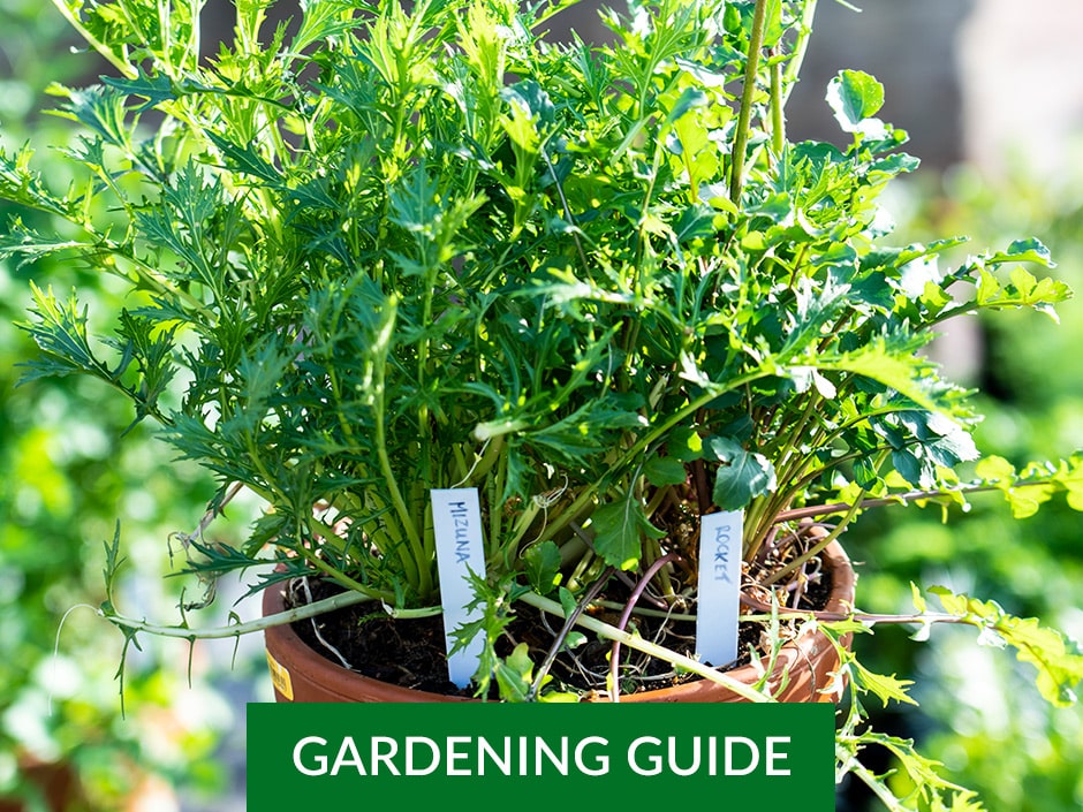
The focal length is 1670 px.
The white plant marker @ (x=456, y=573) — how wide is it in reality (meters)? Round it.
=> ~0.02 m
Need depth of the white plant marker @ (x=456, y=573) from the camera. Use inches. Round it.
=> ~32 in
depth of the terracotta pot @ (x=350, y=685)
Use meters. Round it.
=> ~0.82 m
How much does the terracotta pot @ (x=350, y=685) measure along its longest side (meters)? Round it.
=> ~0.28 m
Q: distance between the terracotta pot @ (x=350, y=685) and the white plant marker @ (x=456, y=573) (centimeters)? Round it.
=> ~8 cm
